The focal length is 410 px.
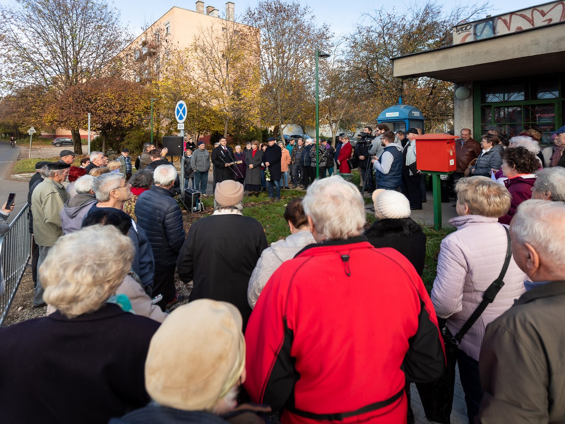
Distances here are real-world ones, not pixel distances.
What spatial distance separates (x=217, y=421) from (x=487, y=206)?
217cm

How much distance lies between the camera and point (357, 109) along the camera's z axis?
29.9 meters

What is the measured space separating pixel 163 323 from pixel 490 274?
2030 mm

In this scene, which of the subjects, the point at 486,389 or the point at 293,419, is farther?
the point at 293,419

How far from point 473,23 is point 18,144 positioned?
6545 centimetres

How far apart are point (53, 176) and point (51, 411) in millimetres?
4364

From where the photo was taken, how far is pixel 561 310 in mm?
1407

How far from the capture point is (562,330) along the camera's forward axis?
54.0 inches

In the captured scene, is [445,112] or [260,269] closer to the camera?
[260,269]

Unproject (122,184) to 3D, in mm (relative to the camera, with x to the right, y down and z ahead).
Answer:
(-1498, -261, 3789)

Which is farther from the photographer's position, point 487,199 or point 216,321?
point 487,199

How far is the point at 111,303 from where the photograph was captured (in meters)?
1.69

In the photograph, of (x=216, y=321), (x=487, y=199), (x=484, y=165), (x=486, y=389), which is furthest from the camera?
(x=484, y=165)

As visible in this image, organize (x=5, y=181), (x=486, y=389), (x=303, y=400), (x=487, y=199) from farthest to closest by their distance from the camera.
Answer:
(x=5, y=181), (x=487, y=199), (x=303, y=400), (x=486, y=389)

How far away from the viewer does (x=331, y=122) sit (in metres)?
34.2

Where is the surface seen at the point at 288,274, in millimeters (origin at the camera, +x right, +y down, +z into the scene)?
(24, 272, 1769)

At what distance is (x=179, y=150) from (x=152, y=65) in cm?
2460

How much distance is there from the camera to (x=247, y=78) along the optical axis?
1103 inches

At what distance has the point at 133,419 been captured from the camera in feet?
3.69

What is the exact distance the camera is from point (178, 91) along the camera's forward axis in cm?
2927

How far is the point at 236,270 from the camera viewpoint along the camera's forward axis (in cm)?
335

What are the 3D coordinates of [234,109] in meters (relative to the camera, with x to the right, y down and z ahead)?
(-3.49, -7.39, 29.23)

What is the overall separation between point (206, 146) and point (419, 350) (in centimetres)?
3219
